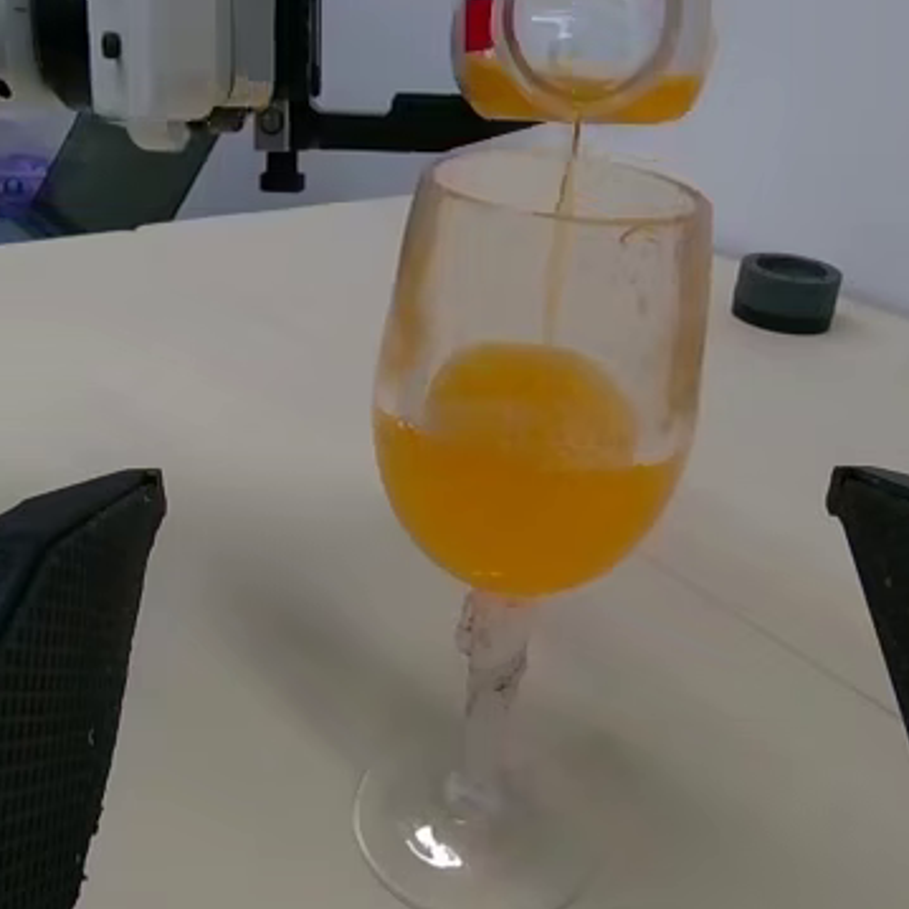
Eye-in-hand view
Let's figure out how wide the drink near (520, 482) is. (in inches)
I'd estimate 2.2 inches.
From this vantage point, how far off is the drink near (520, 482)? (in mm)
200 millimetres or so.
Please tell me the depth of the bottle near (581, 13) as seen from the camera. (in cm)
The camera is 18.3 centimetres from the bottle near (581, 13).
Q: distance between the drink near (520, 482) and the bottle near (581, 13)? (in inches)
That's roughly 3.5 inches.
